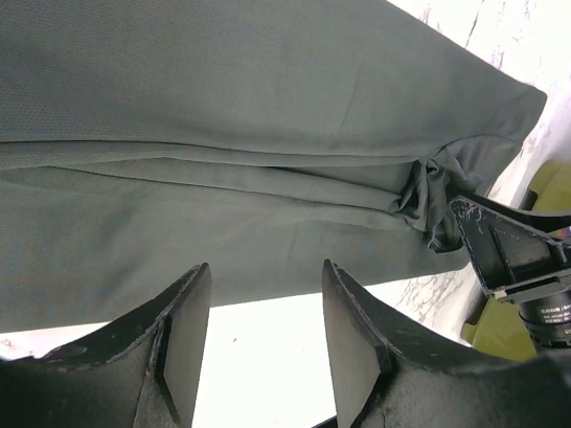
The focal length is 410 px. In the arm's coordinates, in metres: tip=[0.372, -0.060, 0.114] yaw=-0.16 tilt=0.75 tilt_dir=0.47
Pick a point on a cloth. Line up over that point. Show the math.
Cloth: pixel (138, 125)
Spot straight below the gripper: (153, 187)
Error right in the picture ≈ -0.002 m
Error up in the picture ≈ 0.034 m
Picture right, in the arm's axes = (cos(yaw), sin(yaw)) = (cos(-0.16), sin(-0.16)) = (0.987, -0.159)
Picture up, in the arm's axes = (-sin(yaw), cos(yaw)) = (0.159, 0.987)
Move = error right · picture right + error up · picture up = -0.002 · (0.987, -0.159) + 0.034 · (0.159, 0.987) = (0.003, 0.034) m
Target = tip + move = (0.372, -0.060) + (0.003, 0.034) = (0.375, -0.026) m
Length of the move = √(0.003² + 0.034²) = 0.034 m
Lined up to begin with (within 0.02 m)? 0.034 ≥ 0.02, so no
